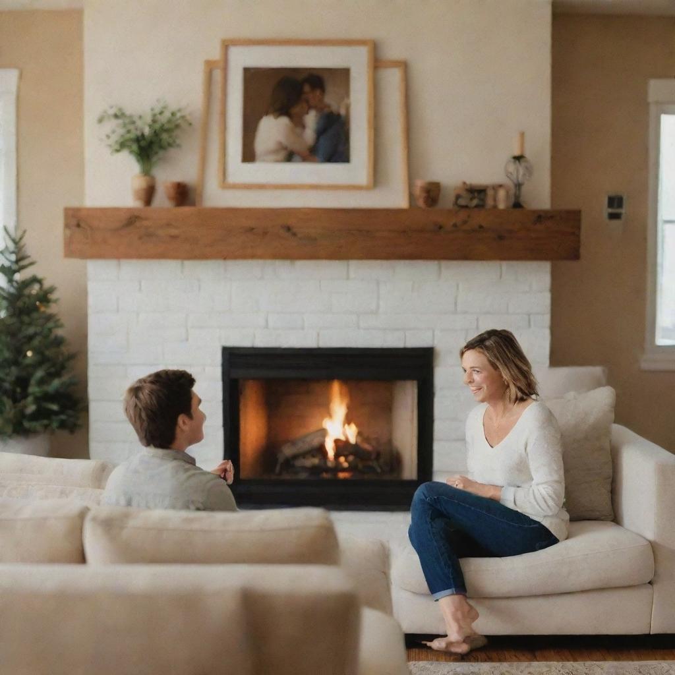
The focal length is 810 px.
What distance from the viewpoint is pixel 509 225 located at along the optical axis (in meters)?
3.80

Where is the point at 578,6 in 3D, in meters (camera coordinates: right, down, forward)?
(1.23, -1.68, 4.13)

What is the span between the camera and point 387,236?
380 cm

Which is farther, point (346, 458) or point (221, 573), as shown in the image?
point (346, 458)

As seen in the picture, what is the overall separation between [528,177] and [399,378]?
115 cm

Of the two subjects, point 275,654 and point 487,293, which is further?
point 487,293

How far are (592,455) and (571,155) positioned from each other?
2.03 m

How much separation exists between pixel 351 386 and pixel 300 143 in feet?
4.05

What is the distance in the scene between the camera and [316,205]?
3928mm

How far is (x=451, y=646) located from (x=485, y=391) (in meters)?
0.80

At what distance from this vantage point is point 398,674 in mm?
1511

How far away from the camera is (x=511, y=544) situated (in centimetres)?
254

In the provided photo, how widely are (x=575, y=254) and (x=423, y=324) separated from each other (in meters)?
0.79

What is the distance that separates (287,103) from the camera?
394 centimetres

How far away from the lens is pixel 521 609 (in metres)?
2.55

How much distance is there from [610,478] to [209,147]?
2400 millimetres

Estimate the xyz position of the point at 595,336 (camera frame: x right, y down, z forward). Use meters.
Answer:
(1.39, -0.01, 4.36)

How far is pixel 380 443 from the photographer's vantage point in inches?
164

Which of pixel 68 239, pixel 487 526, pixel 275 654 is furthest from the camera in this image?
pixel 68 239

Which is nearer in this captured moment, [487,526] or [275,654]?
[275,654]

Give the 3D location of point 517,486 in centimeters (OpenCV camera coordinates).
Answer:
(58, 48, 261)

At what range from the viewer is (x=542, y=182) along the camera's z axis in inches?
156

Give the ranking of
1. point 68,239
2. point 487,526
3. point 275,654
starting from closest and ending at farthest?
1. point 275,654
2. point 487,526
3. point 68,239
